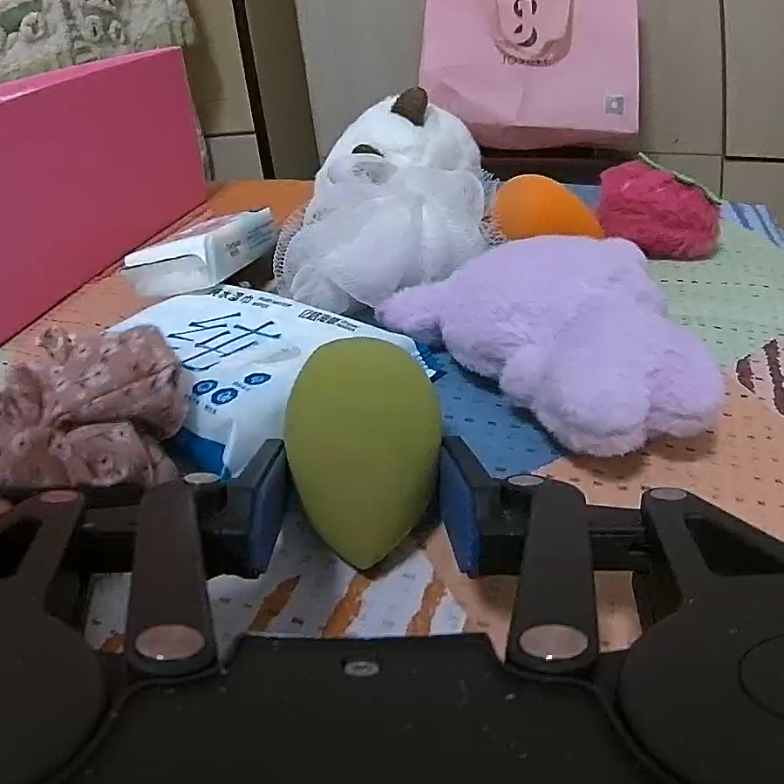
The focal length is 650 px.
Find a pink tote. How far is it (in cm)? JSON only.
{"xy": [528, 47], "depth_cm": 82.4}
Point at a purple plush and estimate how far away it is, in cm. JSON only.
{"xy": [567, 319], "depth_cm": 17.8}
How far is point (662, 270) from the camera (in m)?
0.26
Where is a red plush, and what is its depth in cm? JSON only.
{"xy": [654, 209], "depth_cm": 26.2}
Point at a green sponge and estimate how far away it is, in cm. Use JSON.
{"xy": [363, 426], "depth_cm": 13.4}
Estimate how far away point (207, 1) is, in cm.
117.3
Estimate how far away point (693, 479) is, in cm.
15.3
